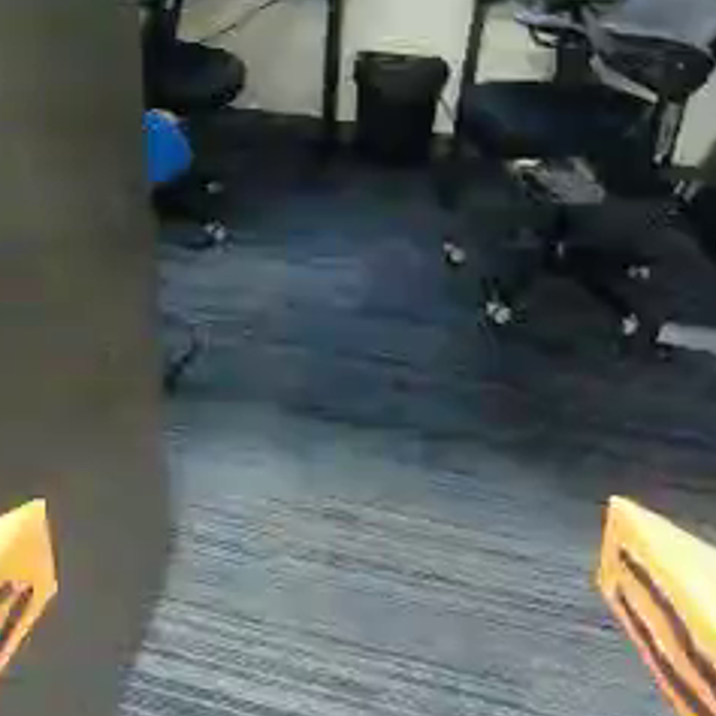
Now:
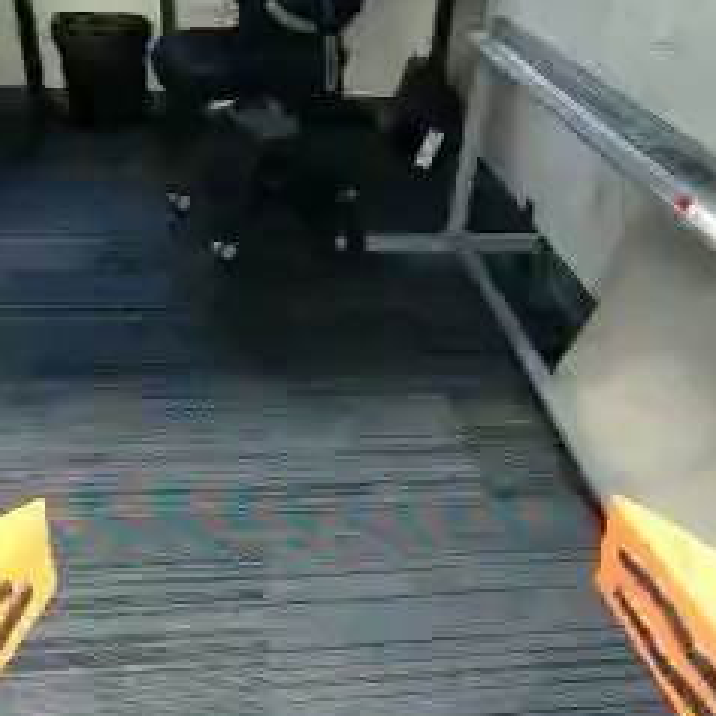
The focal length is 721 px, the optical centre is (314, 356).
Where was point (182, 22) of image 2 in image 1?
[484, 70]
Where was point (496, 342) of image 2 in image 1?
out of view
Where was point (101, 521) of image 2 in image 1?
[349, 590]
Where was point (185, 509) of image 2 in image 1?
[440, 601]
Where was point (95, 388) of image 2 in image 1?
[356, 440]
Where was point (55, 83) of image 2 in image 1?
[347, 116]
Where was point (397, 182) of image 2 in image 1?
[702, 268]
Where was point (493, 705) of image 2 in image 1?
out of view
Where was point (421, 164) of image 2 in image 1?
out of view
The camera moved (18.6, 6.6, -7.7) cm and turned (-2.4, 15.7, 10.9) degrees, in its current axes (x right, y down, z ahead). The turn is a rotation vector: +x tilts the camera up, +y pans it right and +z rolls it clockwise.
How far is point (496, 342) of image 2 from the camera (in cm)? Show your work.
Match in image 1: out of view, so can't triangulate
Depth ~ 185.4 cm
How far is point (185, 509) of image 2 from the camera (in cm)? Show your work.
Match in image 1: (440, 601)
Lens distortion: small
With the camera's turn undone = (440, 601) rotated by (2.4, -15.7, -10.9) degrees = (282, 555)
Disparity in x = 282 - 185 = 97 px
Pixels from centre = 282 - 314 = -32 px
Depth = (focal length * move right - pixels from centre * move ahead) / disparity = (721 * 18.6 - (-32) * (-7.7)) / 97 = (13410.6 - 246.4) / 97 = 13164.2 / 97 = 135.7 cm
